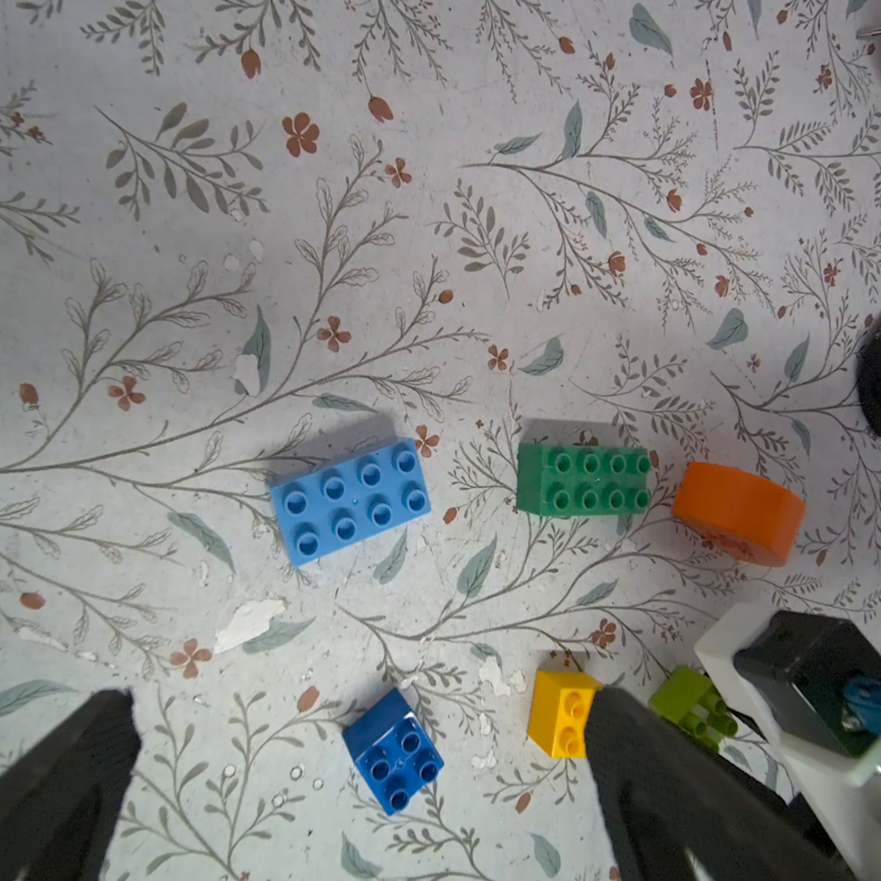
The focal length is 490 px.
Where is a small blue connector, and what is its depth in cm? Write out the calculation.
Location: (395, 754)
Edge pixels: (360, 773), (425, 732)
Apparent span = sqrt((425 - 360)^2 + (773 - 732)^2) = 77 px
Real span: about 3.1 cm
Distance = focal length * real span / apparent span = 490 * 3.1 / 77 = 19.7 cm
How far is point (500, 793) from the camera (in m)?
0.249
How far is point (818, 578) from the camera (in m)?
0.315
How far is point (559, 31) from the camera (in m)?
0.246
